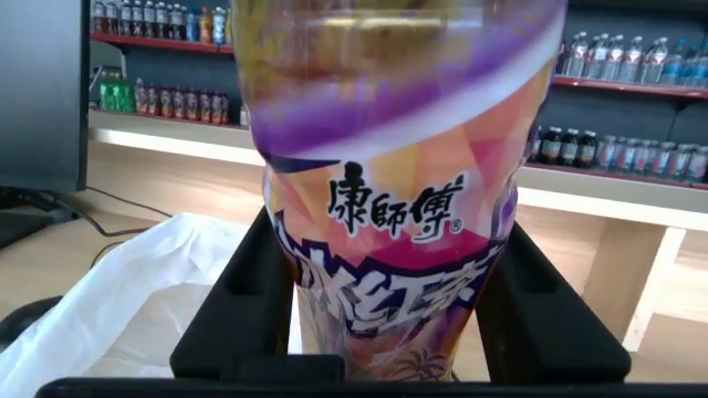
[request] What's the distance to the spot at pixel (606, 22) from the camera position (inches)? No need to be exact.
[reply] 63 inches
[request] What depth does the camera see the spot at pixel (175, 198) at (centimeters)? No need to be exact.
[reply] 62 centimeters
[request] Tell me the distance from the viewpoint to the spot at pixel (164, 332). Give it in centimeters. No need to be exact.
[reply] 37 centimeters
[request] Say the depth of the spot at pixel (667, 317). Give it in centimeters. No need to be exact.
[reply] 50 centimeters
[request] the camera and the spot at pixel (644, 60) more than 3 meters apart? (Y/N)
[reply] N
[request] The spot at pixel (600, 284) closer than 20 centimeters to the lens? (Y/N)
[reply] N
